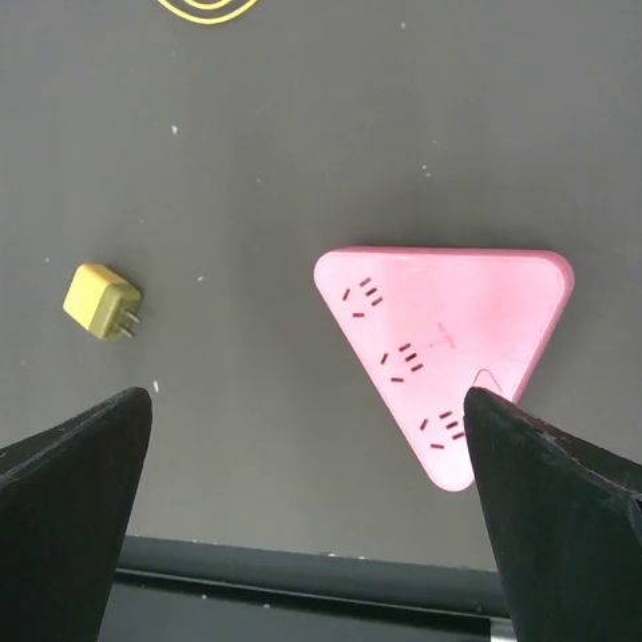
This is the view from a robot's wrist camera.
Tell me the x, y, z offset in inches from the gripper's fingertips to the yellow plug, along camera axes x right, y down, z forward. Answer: (-5.9, -1.5, 8.7)
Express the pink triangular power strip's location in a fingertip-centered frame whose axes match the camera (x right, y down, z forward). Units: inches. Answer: (2.5, -0.9, 4.8)
